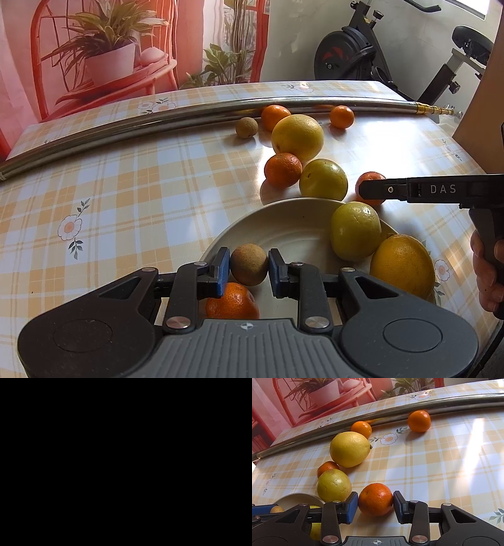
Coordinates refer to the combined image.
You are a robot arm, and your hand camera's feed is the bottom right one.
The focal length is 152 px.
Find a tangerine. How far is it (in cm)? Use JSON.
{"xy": [375, 501], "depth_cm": 12.8}
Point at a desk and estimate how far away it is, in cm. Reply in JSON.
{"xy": [453, 459], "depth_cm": 18.2}
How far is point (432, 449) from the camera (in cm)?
20.9
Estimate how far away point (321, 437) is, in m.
0.338
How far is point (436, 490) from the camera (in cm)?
16.3
